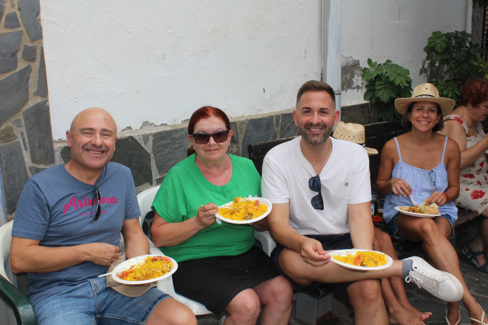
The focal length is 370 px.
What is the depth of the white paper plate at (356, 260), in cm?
195.7
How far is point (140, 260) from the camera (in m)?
1.924
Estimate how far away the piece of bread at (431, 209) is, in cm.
279.1
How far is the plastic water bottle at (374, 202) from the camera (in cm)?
341.2
